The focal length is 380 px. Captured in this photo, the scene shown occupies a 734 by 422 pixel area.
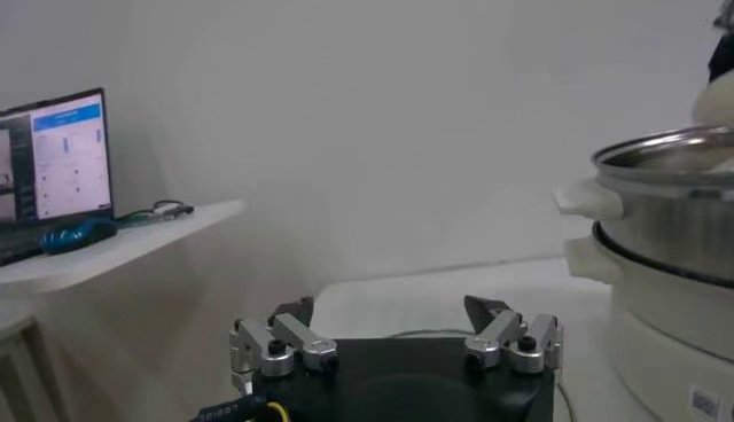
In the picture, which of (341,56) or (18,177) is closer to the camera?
(341,56)

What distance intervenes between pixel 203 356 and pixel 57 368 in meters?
0.455

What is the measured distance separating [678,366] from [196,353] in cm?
92.2

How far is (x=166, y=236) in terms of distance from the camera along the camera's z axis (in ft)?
1.565

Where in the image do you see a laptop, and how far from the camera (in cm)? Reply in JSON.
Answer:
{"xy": [57, 162], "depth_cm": 73.1}

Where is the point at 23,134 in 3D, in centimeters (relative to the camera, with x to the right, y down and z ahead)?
(-70.0, -16.1, 75.2)

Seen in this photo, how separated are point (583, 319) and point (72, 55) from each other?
3.464ft

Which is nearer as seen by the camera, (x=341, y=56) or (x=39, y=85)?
(x=341, y=56)

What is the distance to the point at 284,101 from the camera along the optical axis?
718 millimetres

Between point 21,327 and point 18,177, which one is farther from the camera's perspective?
point 21,327

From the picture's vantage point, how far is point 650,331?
300 mm

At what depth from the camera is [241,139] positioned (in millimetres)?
752

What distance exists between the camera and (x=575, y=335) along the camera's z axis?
452 millimetres

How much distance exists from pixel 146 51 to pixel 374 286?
65.3 cm

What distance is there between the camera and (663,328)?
0.285m

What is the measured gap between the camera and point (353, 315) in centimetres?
61.2

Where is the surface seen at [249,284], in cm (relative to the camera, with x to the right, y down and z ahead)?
(-26.6, 15.4, 82.6)

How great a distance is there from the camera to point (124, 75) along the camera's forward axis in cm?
77.0
